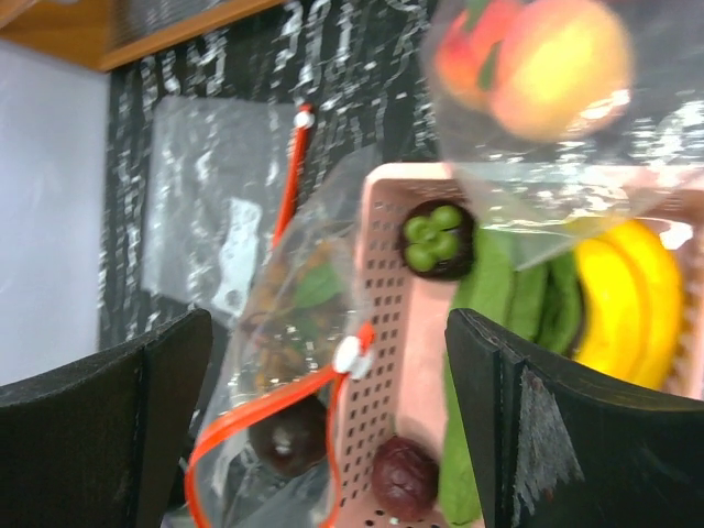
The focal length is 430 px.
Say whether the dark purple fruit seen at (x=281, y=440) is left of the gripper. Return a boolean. true
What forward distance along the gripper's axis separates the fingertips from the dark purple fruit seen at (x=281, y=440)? roughly 2.0 cm
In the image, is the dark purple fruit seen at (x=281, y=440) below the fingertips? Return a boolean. true
